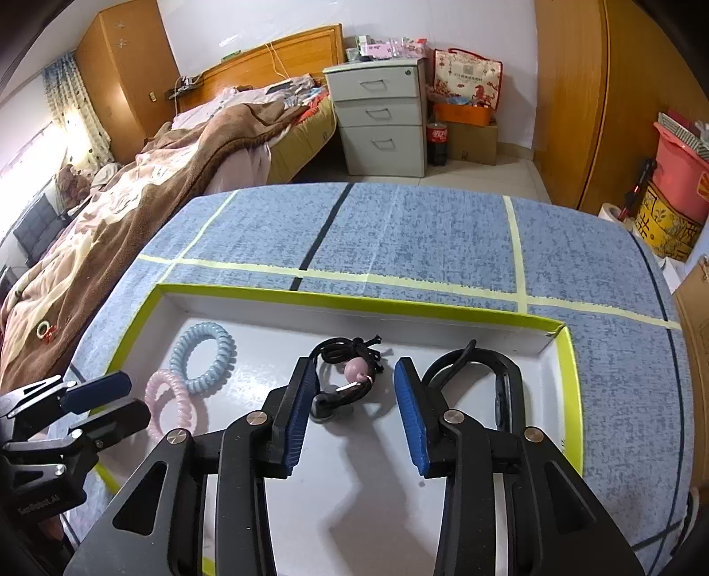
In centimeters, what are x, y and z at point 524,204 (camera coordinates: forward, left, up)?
(20.4, -15.9, 8.7)

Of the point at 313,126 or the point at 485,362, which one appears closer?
the point at 485,362

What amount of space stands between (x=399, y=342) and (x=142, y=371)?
0.192 meters

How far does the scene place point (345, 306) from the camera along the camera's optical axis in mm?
140

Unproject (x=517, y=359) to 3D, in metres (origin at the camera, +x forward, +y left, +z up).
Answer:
(0.128, -0.091, -0.034)

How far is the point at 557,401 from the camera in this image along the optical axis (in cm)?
9.8

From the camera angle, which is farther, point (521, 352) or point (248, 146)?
point (248, 146)

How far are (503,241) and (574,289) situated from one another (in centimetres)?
6.7

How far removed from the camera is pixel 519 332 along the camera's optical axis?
117 millimetres

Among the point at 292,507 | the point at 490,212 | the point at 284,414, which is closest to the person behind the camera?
the point at 284,414

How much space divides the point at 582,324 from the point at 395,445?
14.0 cm

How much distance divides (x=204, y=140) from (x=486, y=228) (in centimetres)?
76.6

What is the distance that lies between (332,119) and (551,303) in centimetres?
120.2

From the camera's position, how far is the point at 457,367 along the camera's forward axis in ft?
0.393

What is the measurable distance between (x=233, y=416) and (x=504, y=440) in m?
0.138

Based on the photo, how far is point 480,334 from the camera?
125 millimetres

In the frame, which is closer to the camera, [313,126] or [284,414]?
[284,414]

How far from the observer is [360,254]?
0.647 ft

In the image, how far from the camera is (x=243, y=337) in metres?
0.169

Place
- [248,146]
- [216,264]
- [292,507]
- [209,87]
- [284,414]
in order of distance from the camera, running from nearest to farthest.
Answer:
[284,414] → [292,507] → [216,264] → [248,146] → [209,87]

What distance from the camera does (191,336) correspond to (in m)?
0.172

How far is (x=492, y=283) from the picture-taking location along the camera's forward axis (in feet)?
0.532

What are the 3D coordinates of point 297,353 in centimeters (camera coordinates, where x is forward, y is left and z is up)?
(15.5, 3.2, -3.3)
